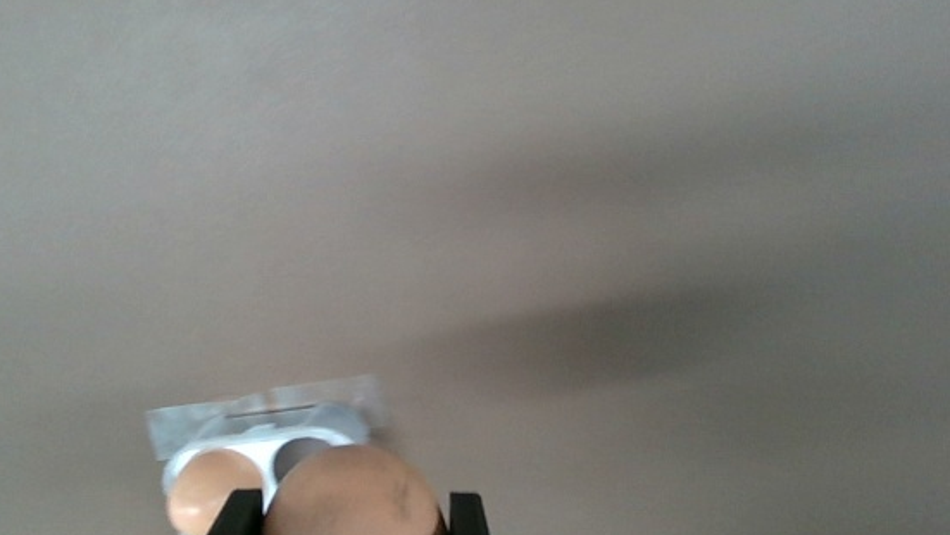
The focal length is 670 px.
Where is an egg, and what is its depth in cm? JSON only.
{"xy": [200, 490], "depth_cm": 30.9}
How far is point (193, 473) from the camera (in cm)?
31.3
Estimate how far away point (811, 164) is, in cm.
29.7
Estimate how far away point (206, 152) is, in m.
0.321
